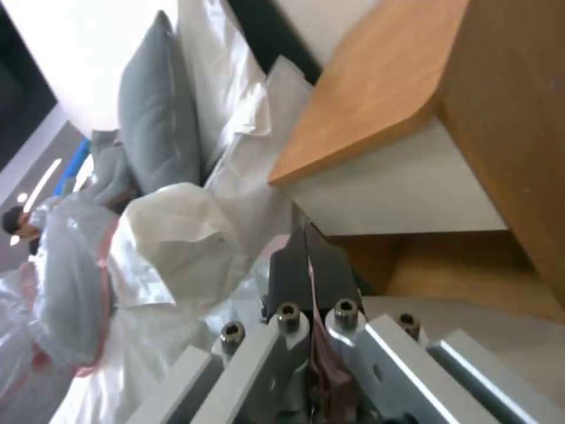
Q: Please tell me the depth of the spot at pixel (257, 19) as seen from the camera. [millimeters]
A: 725 mm.
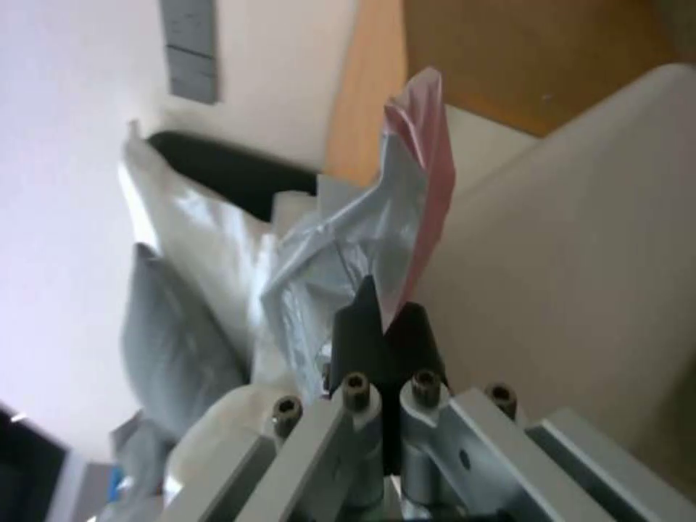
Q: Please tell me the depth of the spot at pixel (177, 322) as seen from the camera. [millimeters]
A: 680 mm.
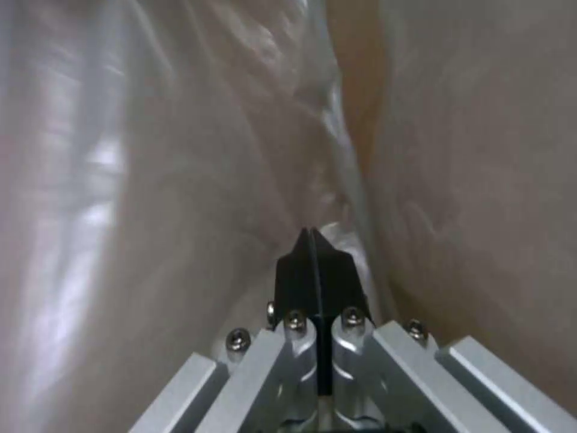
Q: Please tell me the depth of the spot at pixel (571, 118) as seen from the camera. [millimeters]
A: 182 mm.
